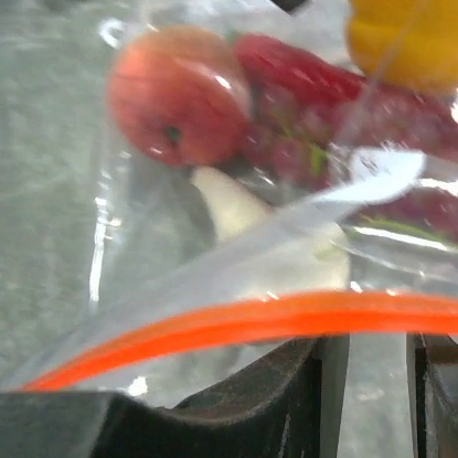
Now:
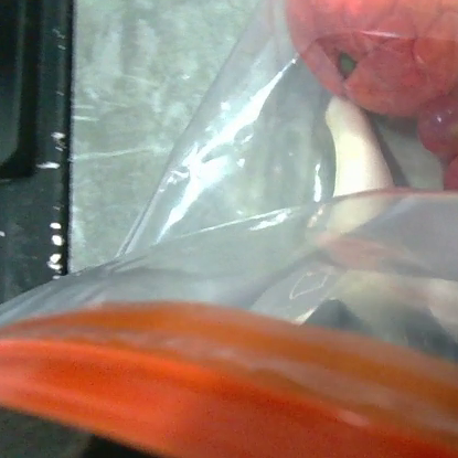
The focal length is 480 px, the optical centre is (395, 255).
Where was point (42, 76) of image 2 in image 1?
out of view
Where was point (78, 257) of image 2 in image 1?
out of view
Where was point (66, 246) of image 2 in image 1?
out of view
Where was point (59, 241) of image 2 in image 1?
out of view
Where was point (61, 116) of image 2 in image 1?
out of view
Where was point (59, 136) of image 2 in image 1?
out of view
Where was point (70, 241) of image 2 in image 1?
out of view
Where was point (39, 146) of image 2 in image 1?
out of view
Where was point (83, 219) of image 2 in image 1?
out of view
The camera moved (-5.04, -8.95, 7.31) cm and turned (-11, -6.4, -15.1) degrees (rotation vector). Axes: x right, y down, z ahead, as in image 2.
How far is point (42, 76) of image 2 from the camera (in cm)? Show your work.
Match in image 1: out of view, so can't triangulate
Estimated depth ≈ 19.4 cm
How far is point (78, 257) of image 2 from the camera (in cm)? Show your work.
Match in image 1: out of view, so can't triangulate
Estimated depth ≈ 17.5 cm
